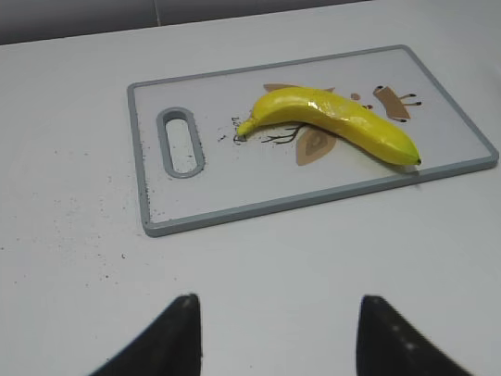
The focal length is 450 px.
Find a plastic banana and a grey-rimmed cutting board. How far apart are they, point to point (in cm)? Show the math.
Plastic banana: pixel (334, 122), depth ≈ 46.8 cm
Grey-rimmed cutting board: pixel (157, 222), depth ≈ 42.3 cm
Offset across the image ≈ 19.9 cm
Depth offset = 46.8 - 42.3 = 4.5 cm
Straight-line distance = √(offset across the image² + depth offset²) = √(19.9² + 4.5²) = 20.4 cm
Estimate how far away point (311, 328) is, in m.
0.357
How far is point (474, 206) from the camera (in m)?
0.429
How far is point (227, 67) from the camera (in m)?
0.583
